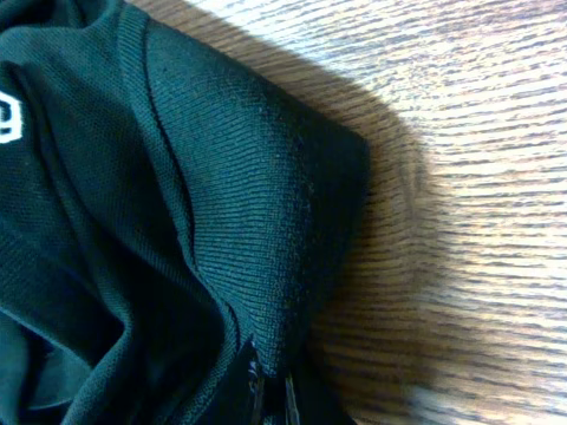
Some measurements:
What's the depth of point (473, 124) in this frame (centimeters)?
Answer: I'd say 8.2 centimeters.
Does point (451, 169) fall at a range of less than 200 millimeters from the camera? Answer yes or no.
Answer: Yes
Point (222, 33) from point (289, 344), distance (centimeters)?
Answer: That's roughly 9.0 centimeters.
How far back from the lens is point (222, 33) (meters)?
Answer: The camera is 0.113 meters from point (222, 33).
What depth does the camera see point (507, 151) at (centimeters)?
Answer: It's roughly 7.9 centimeters from the lens.
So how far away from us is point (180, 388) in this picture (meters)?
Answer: It's roughly 0.111 meters from the lens.
